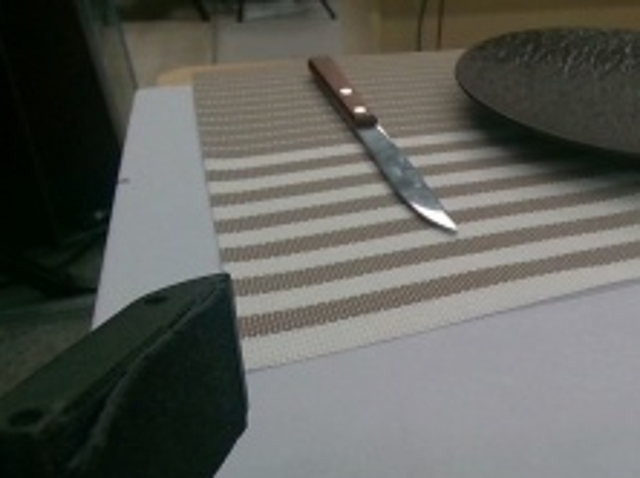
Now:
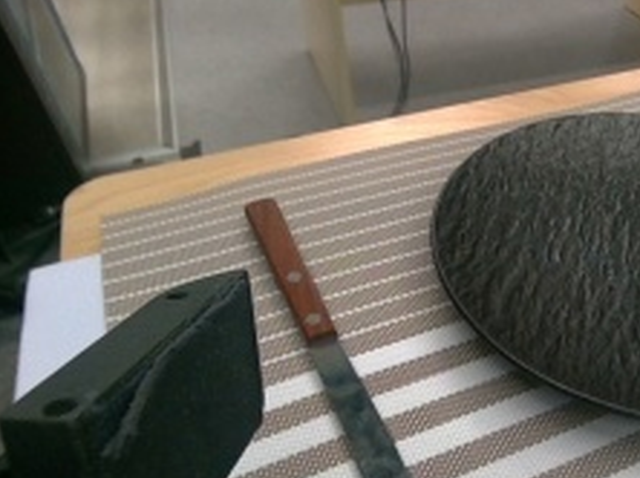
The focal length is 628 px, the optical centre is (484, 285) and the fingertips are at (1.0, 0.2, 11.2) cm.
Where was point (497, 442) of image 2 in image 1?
[500, 182]
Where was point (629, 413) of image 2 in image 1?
[611, 150]
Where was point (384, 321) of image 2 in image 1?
[416, 125]
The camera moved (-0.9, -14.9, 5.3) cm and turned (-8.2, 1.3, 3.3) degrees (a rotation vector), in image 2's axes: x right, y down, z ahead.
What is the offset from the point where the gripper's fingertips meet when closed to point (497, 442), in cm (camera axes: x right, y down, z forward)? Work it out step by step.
In image 1: (500, 182)
Lens distortion: small
With the camera's turn undone = (500, 182) rotated by (8.2, -1.3, -3.3) degrees = (477, 87)
Disparity in y = 87 - 442 = -355 px
Pixels from centre = 87 - 285 = -198 px
Depth = (focal length × move down - pixels from centre × move ahead) / disparity = (628 × (-14.9) - (-198) × 5.3) / (-355) = (-9357.2 - (-1049.4)) / (-355) = -8307.8 / (-355) = 23.4 cm
Right of the camera = (x - centre x) × depth / focal length = (497 - 484) × 23.4 / 628 = 0.5 cm
Down from the camera = (y - centre y) × depth / focal length = (442 - 285) × 23.4 / 628 = 5.8 cm
From the fingertips = (right, down, depth) - fingertips = (0.5, 5.8, 23.4) - (1.0, 0.2, 11.2) = (-0.5, 5.6, 12.2) cm
If I closed now, would that point be between the fingertips? no
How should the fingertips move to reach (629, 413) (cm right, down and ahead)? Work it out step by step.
In image 1: (611, 150)
Lens distortion: small
With the camera's turn undone = (611, 150) rotated by (8.2, -1.3, -3.3) degrees = (590, 46)
Disparity in y = 46 - 413 = -367 px
Pixels from centre = 46 - 285 = -239 px
Depth = (focal length × move down - pixels from centre × move ahead) / disparity = (628 × (-14.9) - (-239) × 5.3) / (-367) = (-9357.2 - (-1266.7)) / (-367) = -8090.5 / (-367) = 22.0 cm
Right of the camera = (x - centre x) × depth / focal length = (629 - 484) × 22.0 / 628 = 5.1 cm
Down from the camera = (y - centre y) × depth / focal length = (413 - 285) × 22.0 / 628 = 4.5 cm
From the fingertips = (right, down, depth) - fingertips = (5.1, 4.5, 22.0) - (1.0, 0.2, 11.2) = (4.1, 4.3, 10.8) cm
If I closed now, would that point be between the fingertips? no
